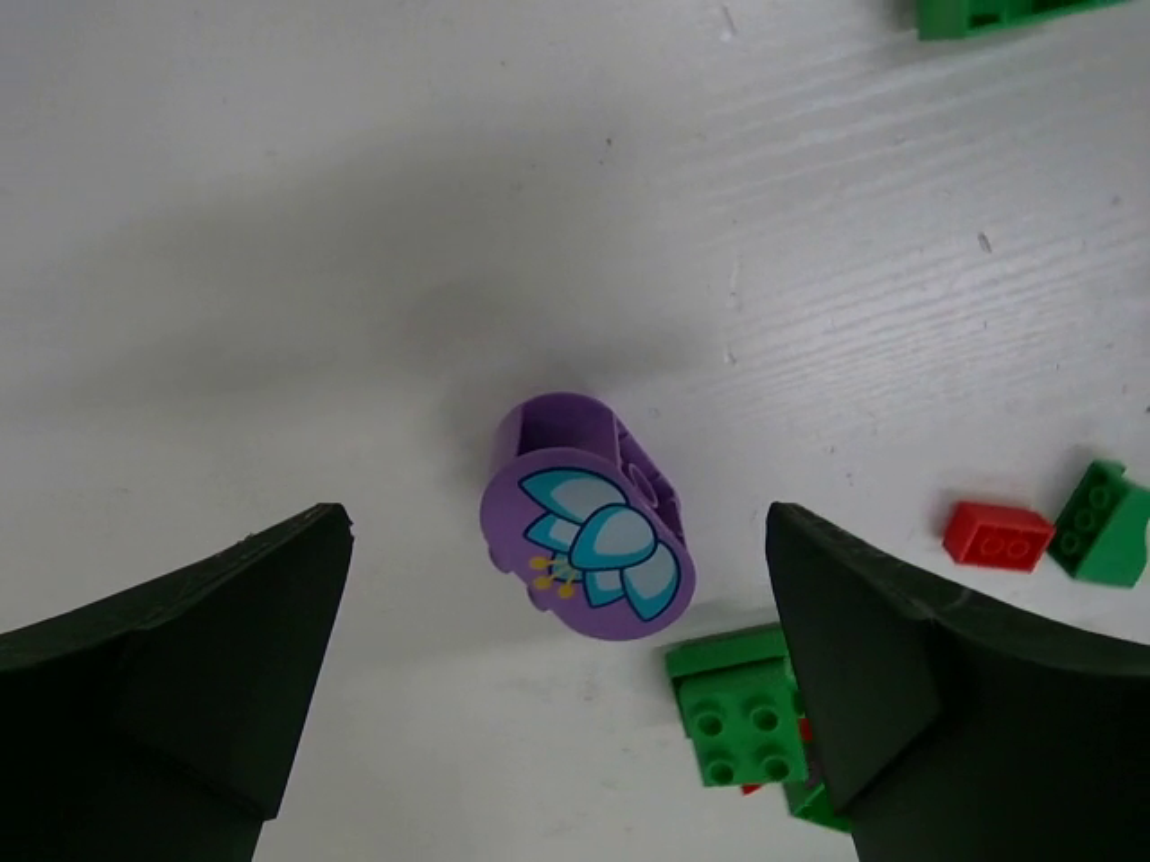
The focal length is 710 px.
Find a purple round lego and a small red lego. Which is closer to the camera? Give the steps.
Purple round lego: at (581, 519), depth ≈ 16.8 cm
Small red lego: at (996, 537), depth ≈ 19.6 cm
Compare the depths: 16.8 < 19.6
Closer to the camera: purple round lego
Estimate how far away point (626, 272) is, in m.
0.172
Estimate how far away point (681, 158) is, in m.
0.159
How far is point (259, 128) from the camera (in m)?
0.156
